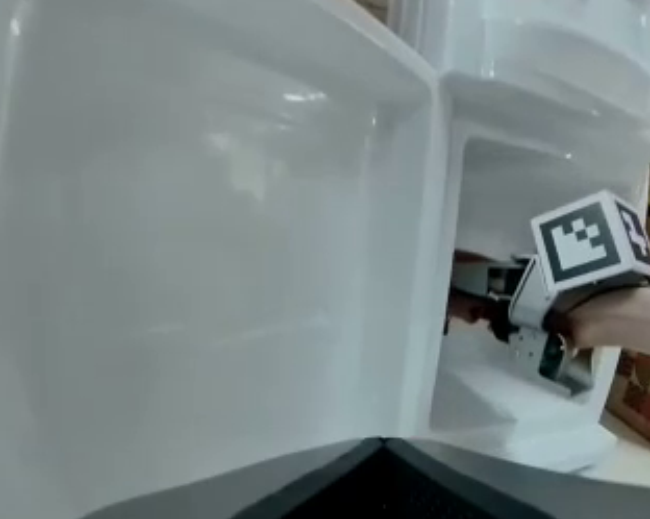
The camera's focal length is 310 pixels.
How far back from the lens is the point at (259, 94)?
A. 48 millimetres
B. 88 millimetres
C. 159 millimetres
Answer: C.
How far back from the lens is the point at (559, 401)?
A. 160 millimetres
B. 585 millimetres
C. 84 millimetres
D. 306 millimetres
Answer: D.
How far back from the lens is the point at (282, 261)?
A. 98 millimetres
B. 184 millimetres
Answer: B.
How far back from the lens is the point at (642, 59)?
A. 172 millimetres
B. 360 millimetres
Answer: A.
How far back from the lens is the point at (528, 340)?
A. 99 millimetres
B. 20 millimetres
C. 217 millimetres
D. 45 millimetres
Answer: C.
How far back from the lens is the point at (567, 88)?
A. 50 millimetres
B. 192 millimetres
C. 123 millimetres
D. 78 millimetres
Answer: B.
